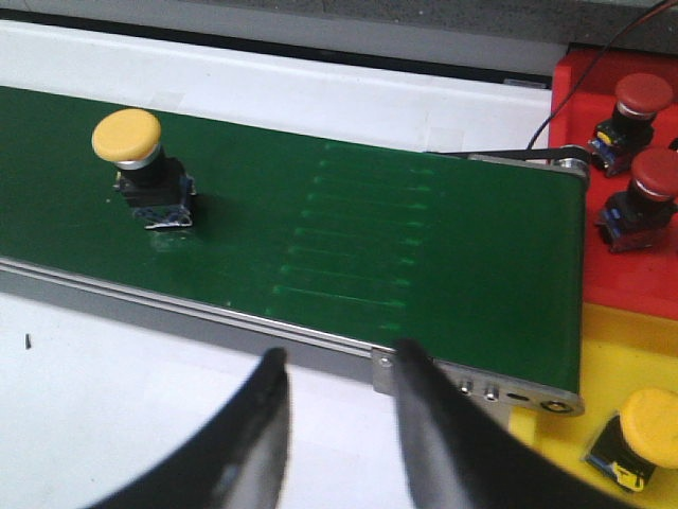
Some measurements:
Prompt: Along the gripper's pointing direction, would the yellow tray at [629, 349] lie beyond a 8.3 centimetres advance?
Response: yes

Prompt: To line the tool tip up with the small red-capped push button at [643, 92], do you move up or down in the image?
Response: That's a move up.

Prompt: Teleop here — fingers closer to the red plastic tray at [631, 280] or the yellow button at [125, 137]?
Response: The answer is the yellow button.

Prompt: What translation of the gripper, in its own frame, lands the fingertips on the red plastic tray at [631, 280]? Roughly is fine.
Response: The gripper should go 21 centimetres right, 9 centimetres down and 25 centimetres forward.

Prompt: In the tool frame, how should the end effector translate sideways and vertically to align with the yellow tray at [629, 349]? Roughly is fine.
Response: Aligning the claw with the yellow tray at [629, 349] in the gripper frame takes 19 centimetres right and 12 centimetres down.

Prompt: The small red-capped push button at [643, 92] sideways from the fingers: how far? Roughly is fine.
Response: About 21 centimetres right, I think.

